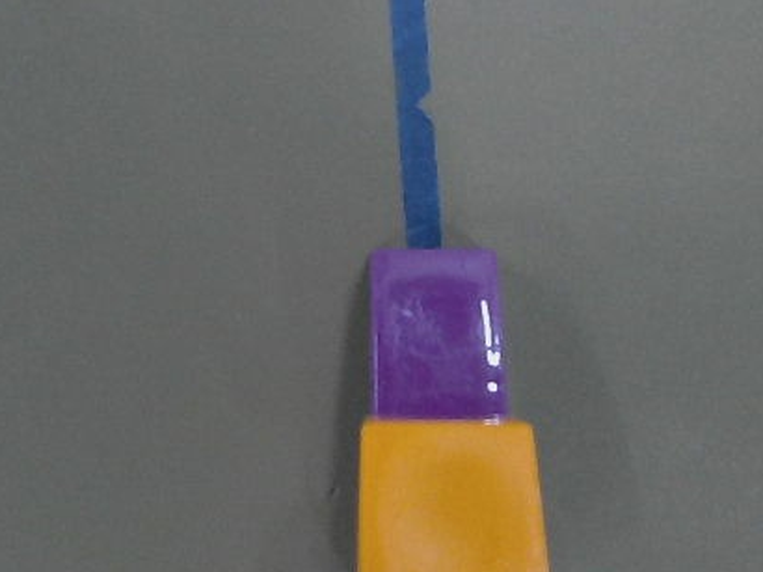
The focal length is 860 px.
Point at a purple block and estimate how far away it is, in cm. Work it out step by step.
Position in the image: (434, 297)
Endpoints: (373, 334), (501, 334)
Size in the image = 501 - 373 = 128 px
True size ≈ 3.0 cm
Distance = focal length * true size / size in the image = 860 * 3.0 / 128 = 20.2 cm
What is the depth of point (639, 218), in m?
0.234
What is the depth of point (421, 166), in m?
0.234
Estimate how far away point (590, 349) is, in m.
0.230
